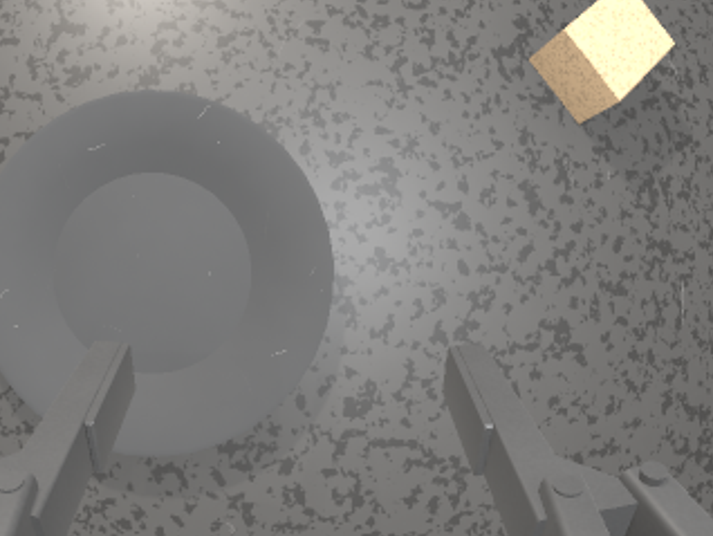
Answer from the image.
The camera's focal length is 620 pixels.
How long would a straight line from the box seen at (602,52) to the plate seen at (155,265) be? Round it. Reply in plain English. Straight line: 0.26 metres.
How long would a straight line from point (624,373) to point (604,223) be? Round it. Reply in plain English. Straight line: 0.09 metres.
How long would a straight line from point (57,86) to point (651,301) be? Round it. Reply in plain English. Straight line: 0.37 metres.
